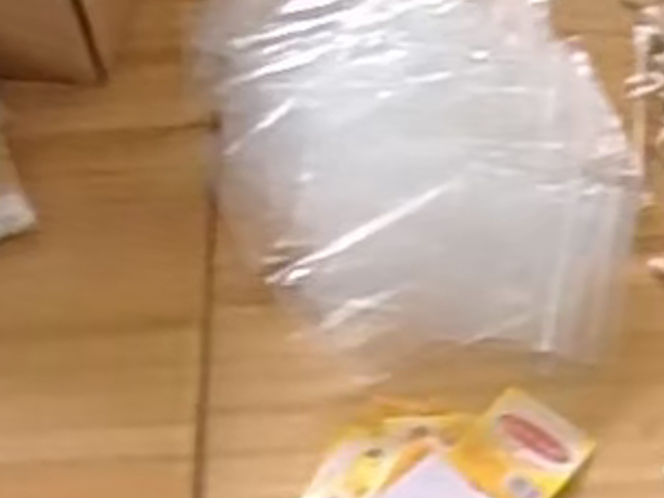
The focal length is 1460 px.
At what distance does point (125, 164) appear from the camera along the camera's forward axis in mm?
613

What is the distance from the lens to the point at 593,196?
545mm

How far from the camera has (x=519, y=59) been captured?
0.591m

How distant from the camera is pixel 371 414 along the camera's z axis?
533 mm

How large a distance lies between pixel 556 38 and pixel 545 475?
7.72 inches

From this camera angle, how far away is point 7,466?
525 millimetres

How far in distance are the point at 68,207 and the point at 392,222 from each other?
0.468 feet

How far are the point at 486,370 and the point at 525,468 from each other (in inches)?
1.76

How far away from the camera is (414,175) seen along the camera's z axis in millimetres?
568

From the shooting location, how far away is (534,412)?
52.6 centimetres

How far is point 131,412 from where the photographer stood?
1.863ft

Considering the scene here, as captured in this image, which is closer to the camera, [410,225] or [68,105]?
[410,225]

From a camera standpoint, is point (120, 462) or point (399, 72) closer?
point (120, 462)

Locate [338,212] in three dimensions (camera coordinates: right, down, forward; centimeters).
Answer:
(0.3, -1.4, 56.9)

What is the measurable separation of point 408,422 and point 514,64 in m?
0.156

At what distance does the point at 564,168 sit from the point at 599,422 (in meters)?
0.101

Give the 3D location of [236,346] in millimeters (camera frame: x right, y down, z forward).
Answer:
(-36, 37, 553)

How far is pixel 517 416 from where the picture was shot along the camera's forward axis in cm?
52.4

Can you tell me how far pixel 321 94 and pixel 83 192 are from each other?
107 millimetres

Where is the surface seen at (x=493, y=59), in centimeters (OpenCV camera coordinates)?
(6.5, -7.7, 58.9)

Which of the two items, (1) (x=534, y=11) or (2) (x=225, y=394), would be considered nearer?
(2) (x=225, y=394)
